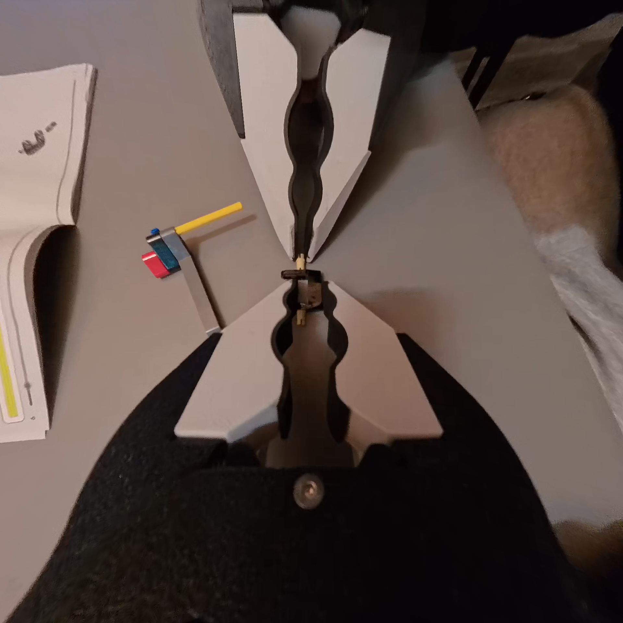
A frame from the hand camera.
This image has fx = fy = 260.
pixel (312,367) z-depth: 14.6 cm
distance from camera to pixel (386,236): 16.5 cm
spatial distance pixel (374,383) to pixel (482,81): 77.9 cm
lens-to-pixel (120,31) distance: 21.2 cm
lens-to-pixel (482,81) distance: 55.5 cm
